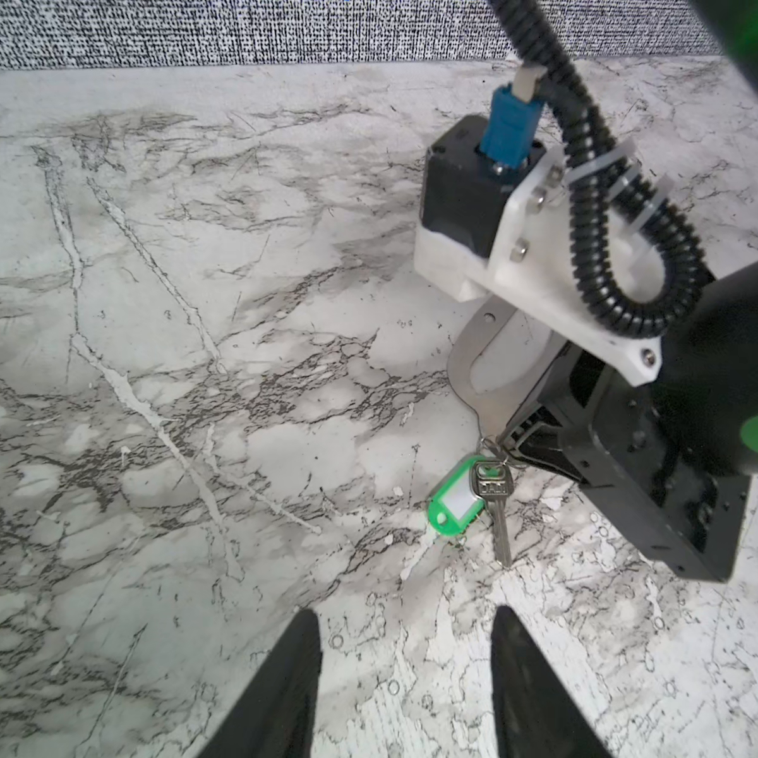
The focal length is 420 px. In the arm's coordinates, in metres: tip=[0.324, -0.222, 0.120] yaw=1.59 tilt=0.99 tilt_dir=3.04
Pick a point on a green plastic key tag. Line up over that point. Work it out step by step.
Green plastic key tag: at (454, 509)
Going straight down, the gripper lands at: (355, 640)
Error right in the picture ≈ 0.049 m
Error up in the picture ≈ 0.056 m
Picture right, in the arm's axes = (cos(yaw), sin(yaw)) = (cos(1.59), sin(1.59)) = (-0.019, 1.000)
Picture up, in the arm's axes = (-sin(yaw), cos(yaw)) = (-1.000, -0.019)
Move = error right × picture right + error up × picture up = 0.049 × (-0.019, 1.000) + 0.056 × (-1.000, -0.019) = (-0.057, 0.048) m
Target = tip + move = (0.324, -0.222) + (-0.057, 0.048) = (0.267, -0.174) m
Length of the move = √((-0.057)² + 0.048²) = 0.075 m
Lined up to begin with (within 0.02 m)? 0.075 ≥ 0.02, so no
